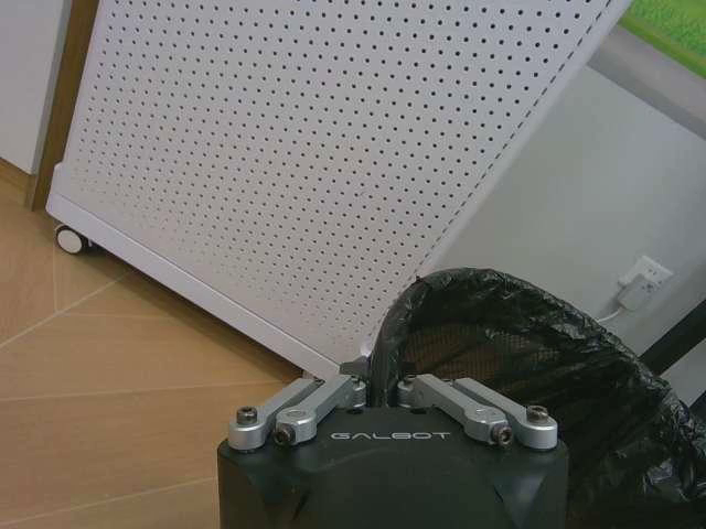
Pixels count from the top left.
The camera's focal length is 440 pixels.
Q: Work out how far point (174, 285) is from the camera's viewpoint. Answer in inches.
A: About 26.8 inches.
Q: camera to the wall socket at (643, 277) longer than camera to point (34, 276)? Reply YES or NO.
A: YES
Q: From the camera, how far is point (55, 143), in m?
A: 0.678 metres from the camera.
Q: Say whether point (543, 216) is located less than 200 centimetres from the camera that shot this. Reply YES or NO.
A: YES
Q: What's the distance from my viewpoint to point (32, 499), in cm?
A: About 43.1 centimetres from the camera.
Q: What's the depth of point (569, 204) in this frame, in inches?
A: Estimated at 39.9 inches.
